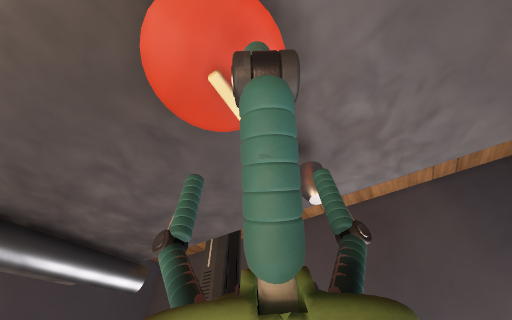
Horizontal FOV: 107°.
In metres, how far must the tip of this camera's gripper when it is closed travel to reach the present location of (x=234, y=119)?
0.032

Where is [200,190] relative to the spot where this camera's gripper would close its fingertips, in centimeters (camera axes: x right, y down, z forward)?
(-4.2, 3.0, 0.8)

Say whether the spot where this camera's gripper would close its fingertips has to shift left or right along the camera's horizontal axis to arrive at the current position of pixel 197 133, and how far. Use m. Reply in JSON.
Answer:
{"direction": "left", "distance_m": 0.056}

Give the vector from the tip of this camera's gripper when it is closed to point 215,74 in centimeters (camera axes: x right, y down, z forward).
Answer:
(-2.6, -4.4, -1.4)

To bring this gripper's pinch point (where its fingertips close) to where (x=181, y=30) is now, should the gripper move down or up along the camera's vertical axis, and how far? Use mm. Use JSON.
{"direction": "up", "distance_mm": 63}

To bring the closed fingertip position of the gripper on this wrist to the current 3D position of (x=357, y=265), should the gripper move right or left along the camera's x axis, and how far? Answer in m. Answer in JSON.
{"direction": "right", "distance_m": 0.048}

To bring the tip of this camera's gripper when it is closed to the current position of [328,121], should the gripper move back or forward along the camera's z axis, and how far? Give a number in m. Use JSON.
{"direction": "forward", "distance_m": 0.044}

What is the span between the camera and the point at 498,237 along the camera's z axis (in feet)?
3.606

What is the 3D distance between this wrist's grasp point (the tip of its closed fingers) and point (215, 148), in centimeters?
7.4

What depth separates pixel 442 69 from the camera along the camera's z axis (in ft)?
0.480

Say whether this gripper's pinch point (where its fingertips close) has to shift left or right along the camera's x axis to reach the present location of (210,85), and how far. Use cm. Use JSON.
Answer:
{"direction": "left", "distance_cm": 3.1}

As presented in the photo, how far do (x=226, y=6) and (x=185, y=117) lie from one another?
2.95 inches

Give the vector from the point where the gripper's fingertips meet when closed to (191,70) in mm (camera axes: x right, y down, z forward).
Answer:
(-42, -48, -11)

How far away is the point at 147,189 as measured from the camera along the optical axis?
0.759ft

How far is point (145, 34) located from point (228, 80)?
0.051 m

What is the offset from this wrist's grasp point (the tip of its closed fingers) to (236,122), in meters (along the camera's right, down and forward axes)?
(-0.016, -0.021, 0.016)

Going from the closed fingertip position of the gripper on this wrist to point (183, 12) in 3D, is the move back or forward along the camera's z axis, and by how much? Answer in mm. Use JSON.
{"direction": "back", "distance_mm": 31}

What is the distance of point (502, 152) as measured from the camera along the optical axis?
1279 mm

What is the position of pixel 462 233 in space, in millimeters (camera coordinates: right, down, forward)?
(1281, 456, 1186)
